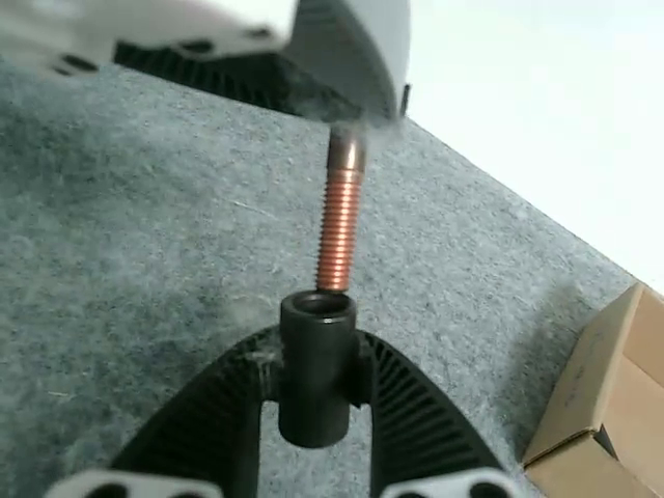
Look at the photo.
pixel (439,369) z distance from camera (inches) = 10.3
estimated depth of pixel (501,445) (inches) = 9.6
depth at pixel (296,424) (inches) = 4.2
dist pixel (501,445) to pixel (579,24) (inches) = 12.6
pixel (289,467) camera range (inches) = 7.7
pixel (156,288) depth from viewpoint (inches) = 8.9
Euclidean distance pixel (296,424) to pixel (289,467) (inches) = 4.0
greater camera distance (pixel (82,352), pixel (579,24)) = pixel (579,24)
